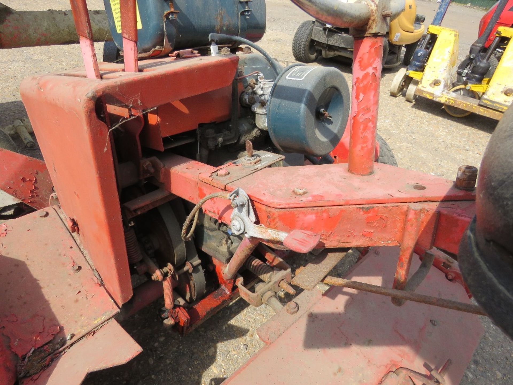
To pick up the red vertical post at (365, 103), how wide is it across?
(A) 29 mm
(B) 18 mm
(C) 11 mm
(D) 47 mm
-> D
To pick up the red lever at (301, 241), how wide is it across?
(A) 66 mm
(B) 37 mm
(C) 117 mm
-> B
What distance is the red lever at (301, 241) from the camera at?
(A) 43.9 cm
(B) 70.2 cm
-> B
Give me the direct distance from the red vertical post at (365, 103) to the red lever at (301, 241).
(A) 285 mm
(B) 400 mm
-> A
